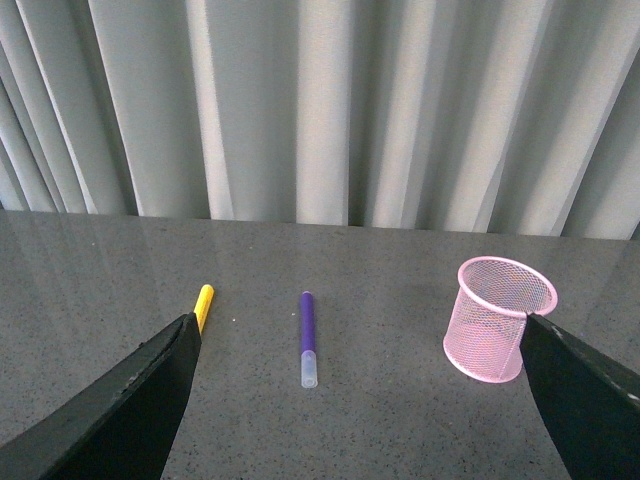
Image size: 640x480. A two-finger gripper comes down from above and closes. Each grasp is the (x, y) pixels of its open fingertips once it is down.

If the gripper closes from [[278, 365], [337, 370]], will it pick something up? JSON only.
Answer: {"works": true}

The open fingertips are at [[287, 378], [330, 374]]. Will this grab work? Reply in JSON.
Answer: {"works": true}

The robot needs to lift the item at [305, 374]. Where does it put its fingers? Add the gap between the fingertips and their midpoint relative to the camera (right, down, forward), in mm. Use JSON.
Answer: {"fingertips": [[291, 372], [326, 371]], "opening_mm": 35, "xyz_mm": [-11, 125, 398]}

